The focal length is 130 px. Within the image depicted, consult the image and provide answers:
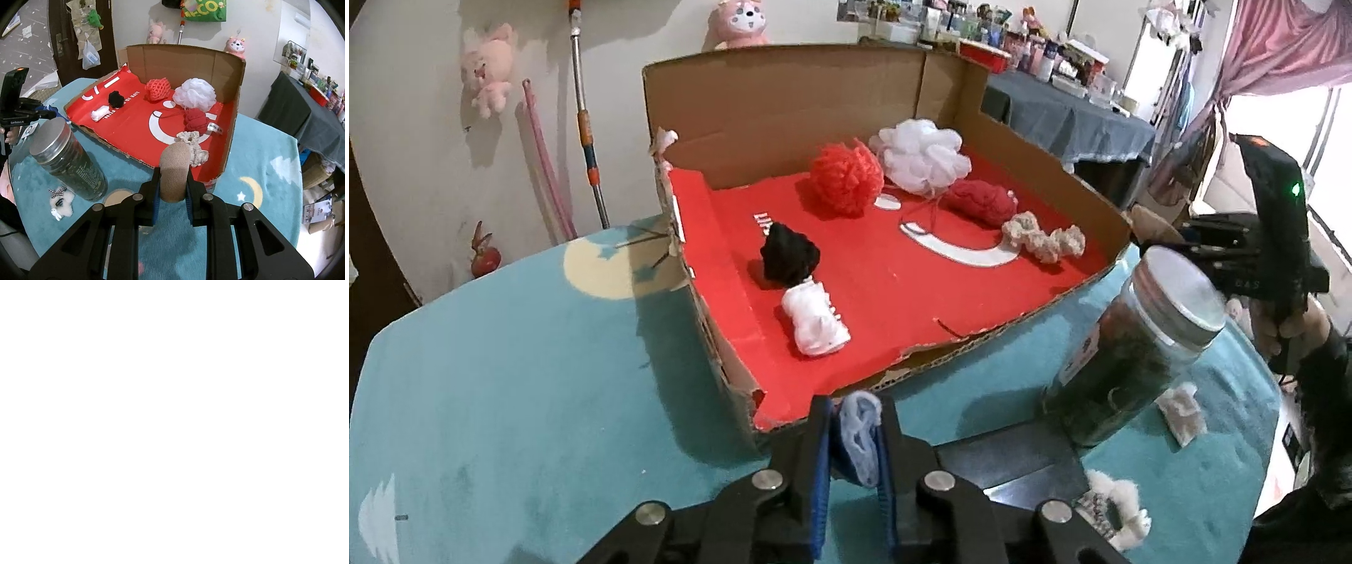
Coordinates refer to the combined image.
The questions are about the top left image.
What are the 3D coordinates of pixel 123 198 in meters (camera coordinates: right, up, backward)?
(-0.043, -0.054, -0.104)

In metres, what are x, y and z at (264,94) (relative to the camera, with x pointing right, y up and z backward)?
(0.851, 0.391, -0.944)

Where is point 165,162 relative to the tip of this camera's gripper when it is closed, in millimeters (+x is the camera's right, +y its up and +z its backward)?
(-5, 17, 23)

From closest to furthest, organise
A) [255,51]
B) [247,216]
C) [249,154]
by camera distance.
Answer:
[247,216] → [249,154] → [255,51]

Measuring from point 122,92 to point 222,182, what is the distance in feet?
1.154

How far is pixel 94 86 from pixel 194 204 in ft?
1.222

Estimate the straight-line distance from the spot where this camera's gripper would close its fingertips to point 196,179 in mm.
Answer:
77

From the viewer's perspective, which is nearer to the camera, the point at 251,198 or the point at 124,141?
the point at 251,198

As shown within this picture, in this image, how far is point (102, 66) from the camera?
1297mm

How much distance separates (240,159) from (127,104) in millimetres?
295

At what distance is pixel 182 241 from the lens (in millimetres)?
133

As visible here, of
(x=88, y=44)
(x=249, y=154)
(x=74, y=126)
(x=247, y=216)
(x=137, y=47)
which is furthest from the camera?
(x=88, y=44)

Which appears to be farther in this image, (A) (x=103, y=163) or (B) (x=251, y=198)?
(A) (x=103, y=163)

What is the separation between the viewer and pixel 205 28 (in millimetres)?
810

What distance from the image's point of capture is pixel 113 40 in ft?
4.031

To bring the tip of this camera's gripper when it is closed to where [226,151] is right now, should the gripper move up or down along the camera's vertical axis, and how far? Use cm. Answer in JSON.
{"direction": "up", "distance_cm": 1.9}

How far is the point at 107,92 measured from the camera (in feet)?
1.108

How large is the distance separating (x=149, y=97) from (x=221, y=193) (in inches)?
10.41

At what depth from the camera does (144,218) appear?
0.207 ft

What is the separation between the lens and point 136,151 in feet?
0.748

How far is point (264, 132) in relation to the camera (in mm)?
270

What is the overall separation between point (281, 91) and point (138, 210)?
1086mm

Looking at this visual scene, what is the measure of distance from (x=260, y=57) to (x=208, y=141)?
106.0cm

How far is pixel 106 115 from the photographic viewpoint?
29.9 cm

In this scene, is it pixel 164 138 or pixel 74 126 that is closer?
pixel 164 138

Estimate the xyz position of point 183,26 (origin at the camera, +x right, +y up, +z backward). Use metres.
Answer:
(0.104, 0.958, -0.852)

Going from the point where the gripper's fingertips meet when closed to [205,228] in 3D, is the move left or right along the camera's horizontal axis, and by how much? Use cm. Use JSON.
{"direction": "right", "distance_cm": 4.4}
